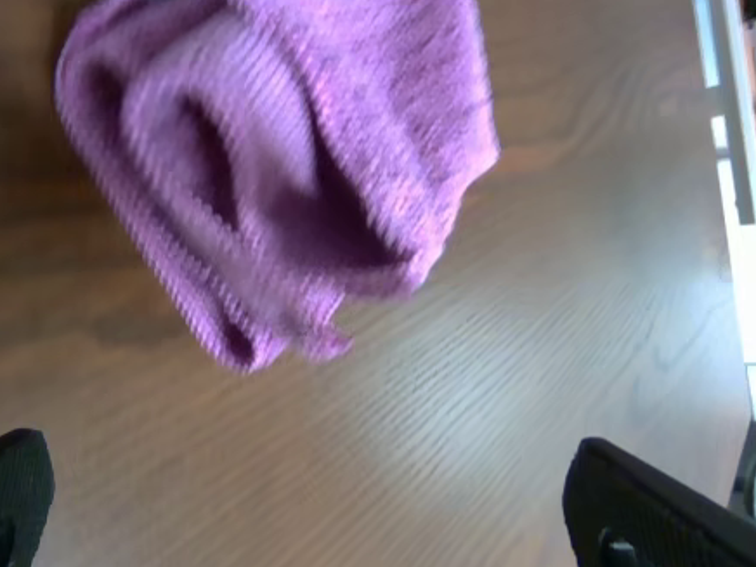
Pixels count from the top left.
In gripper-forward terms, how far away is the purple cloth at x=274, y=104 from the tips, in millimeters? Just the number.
45
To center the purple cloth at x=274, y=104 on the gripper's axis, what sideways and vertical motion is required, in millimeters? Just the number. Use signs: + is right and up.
[-5, 51]
